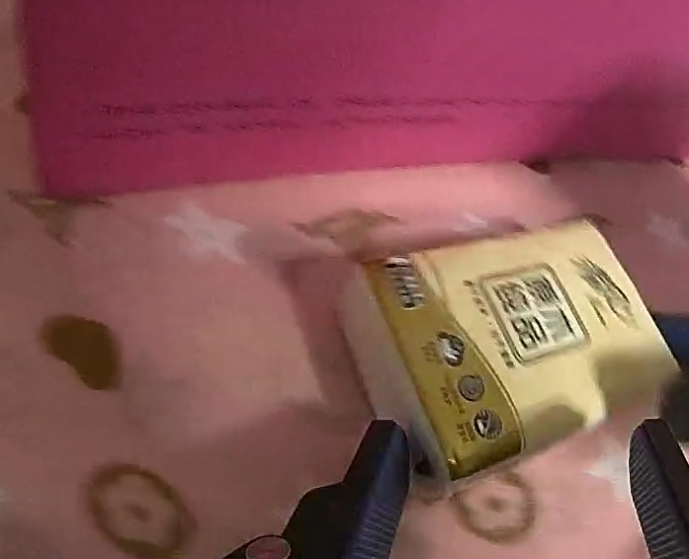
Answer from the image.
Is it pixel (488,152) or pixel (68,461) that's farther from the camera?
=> pixel (488,152)
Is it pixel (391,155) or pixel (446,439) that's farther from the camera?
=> pixel (391,155)
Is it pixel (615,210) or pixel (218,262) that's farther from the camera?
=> pixel (615,210)
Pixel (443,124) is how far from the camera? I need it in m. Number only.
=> 0.152
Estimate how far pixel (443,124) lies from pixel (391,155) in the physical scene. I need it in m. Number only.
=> 0.016
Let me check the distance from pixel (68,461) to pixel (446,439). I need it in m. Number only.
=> 0.073
